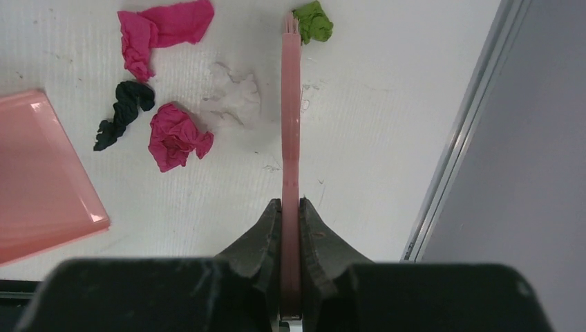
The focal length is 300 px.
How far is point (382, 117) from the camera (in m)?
0.328
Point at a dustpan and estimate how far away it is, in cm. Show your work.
Location: (52, 207)
Edge pixels: (6, 97), (56, 246)
Apparent size = sqrt((56 - 6)^2 + (246 - 97)^2) = 157 px
Actual size ≈ 14.8 cm
Depth = focal length * actual size / apparent size = 300 * 14.8 / 157 = 28.3 cm
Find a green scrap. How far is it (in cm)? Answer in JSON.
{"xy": [316, 25], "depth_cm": 27.1}
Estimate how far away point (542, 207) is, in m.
0.316
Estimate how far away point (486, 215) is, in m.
0.372
